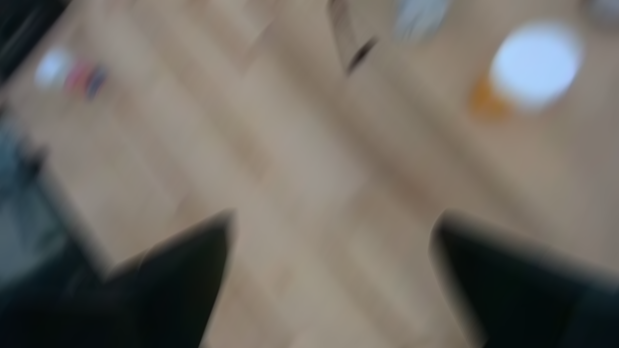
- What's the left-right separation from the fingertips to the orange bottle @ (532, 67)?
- 0.128 m right
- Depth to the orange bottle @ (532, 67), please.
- 0.191 m
